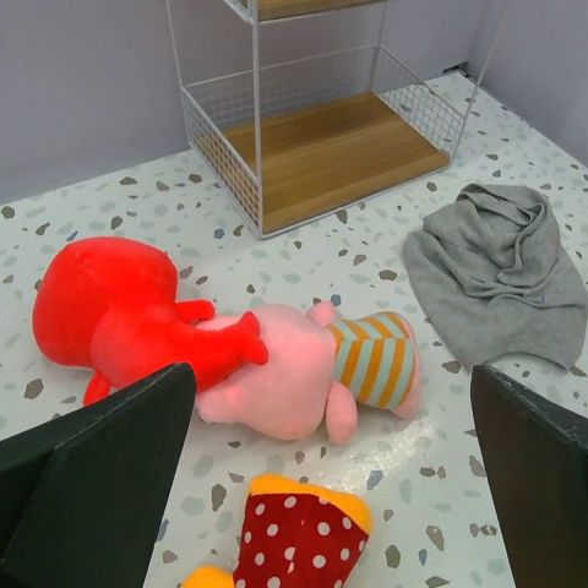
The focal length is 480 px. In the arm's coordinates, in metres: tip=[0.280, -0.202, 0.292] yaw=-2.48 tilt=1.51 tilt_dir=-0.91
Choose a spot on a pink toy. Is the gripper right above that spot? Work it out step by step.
Pink toy: at (330, 361)
Spot straight below the gripper: (306, 530)
Offset right in the picture ≈ 0.011 m
Offset up in the picture ≈ 0.126 m
Picture right, in the arm's axes = (cos(yaw), sin(yaw)) = (cos(-2.48), sin(-2.48)) = (-0.789, -0.614)
Picture up, in the arm's axes = (-sin(yaw), cos(yaw)) = (0.614, -0.789)
Move = offset right × picture right + offset up × picture up = 0.011 × (-0.789, -0.614) + 0.126 × (0.614, -0.789) = (0.069, -0.106) m
Target = tip + move = (0.280, -0.202) + (0.069, -0.106) = (0.349, -0.308) m
Distance to move = √(0.069² + (-0.106)²) = 0.126 m
Lined up (within 0.02 m)? 0.126 ≥ 0.02, so no
